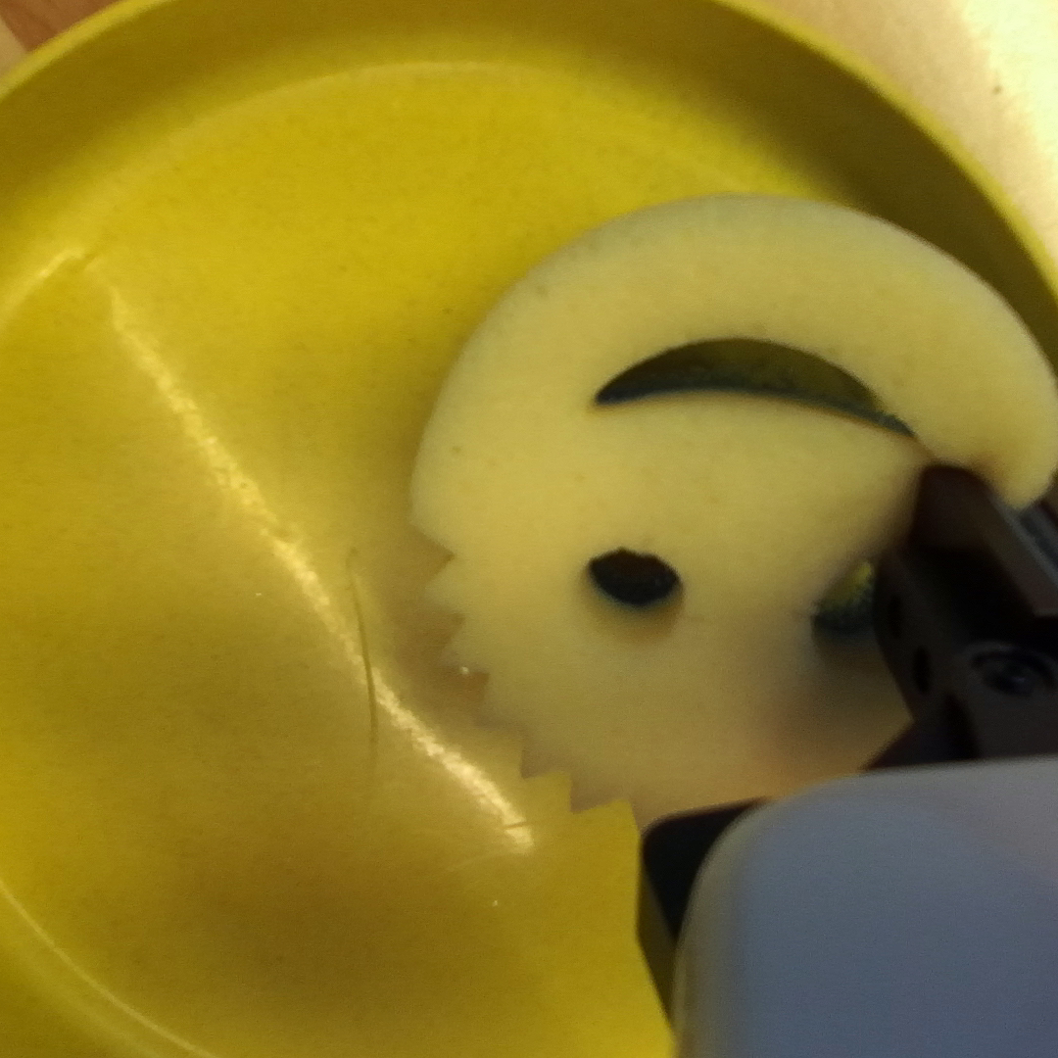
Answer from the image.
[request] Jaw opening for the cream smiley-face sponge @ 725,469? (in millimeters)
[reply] about 67 millimeters
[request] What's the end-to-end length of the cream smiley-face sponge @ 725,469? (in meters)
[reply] about 0.100 meters
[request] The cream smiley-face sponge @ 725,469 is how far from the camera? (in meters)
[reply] about 0.149 meters
